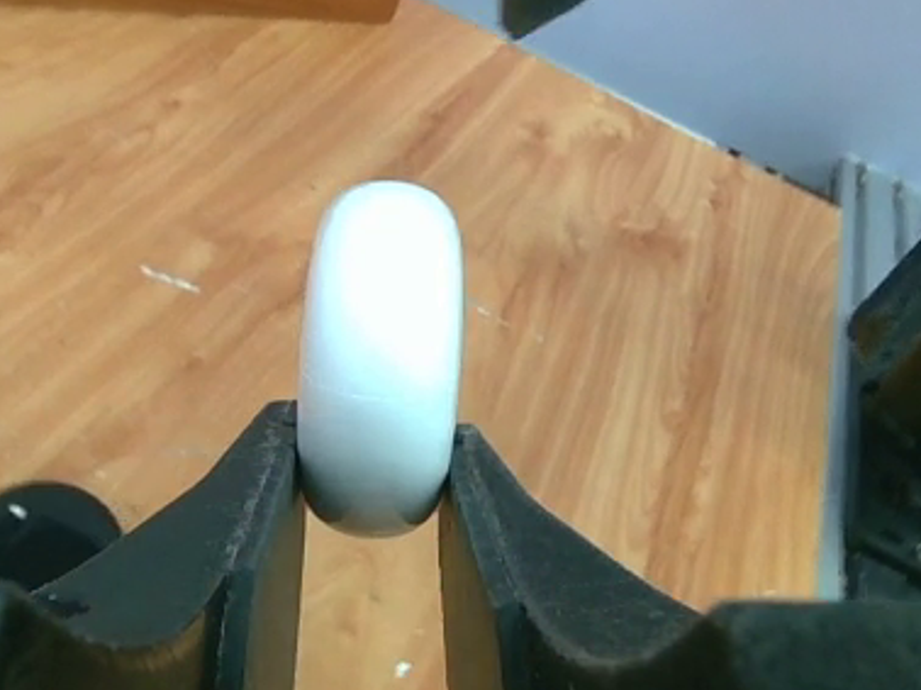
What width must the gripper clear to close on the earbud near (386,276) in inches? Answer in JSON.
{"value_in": 0.7}
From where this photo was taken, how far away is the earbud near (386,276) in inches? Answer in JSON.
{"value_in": 4.6}
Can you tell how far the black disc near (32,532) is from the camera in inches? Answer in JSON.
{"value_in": 11.0}
